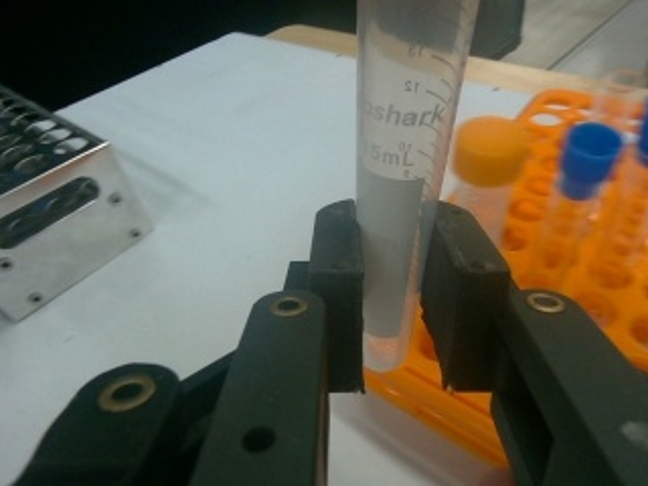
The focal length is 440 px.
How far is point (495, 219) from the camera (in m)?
0.13
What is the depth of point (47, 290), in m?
0.28
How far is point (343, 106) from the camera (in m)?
0.43
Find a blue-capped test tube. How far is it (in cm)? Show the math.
Location: (596, 144)
Endpoints: (550, 200), (590, 214)
Span in pixels = √((590 - 550)² + (214 - 200)²) = 42 px
Actual span ≈ 1.3 cm
Depth = focal length · actual span / span in pixels = 440 · 1.3 / 42 = 13.6 cm
